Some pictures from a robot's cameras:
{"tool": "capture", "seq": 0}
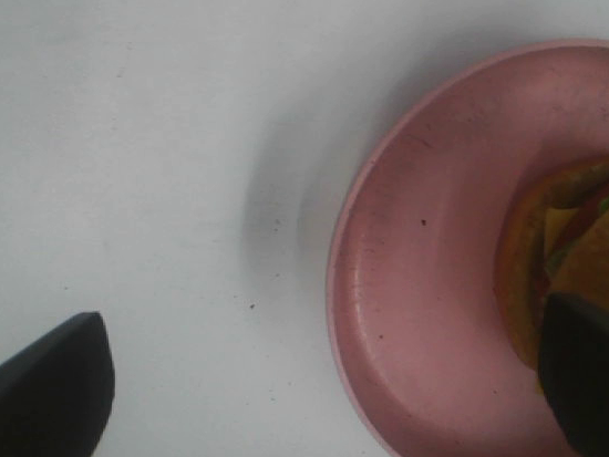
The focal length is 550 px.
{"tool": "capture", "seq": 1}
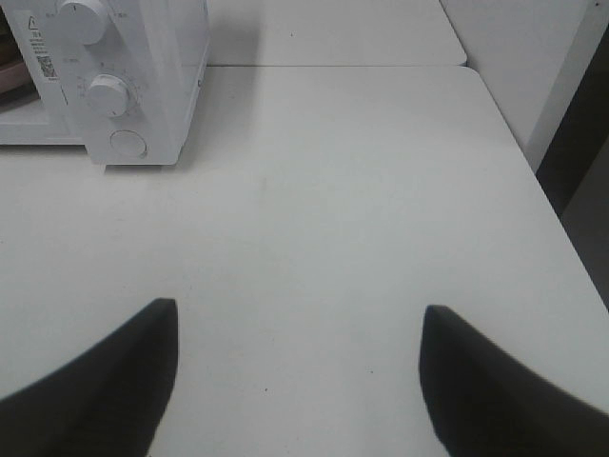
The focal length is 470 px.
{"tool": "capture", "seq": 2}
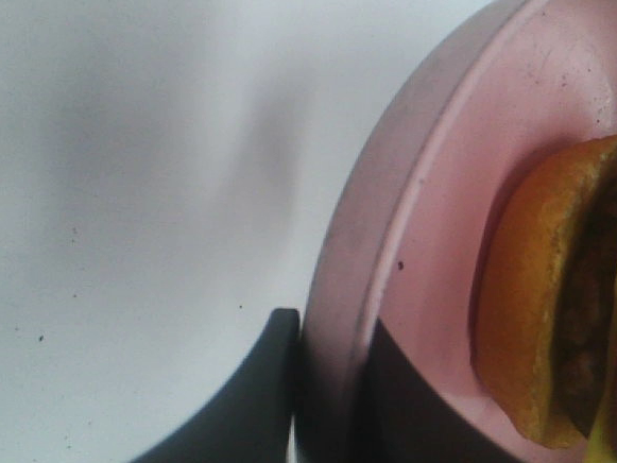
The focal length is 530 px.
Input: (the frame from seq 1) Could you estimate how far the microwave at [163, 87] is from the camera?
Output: 46.9 centimetres
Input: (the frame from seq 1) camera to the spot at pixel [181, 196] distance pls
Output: 51.3 centimetres
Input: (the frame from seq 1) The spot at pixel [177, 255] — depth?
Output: 45.7 centimetres
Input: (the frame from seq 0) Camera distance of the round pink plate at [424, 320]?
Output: 26.1 centimetres
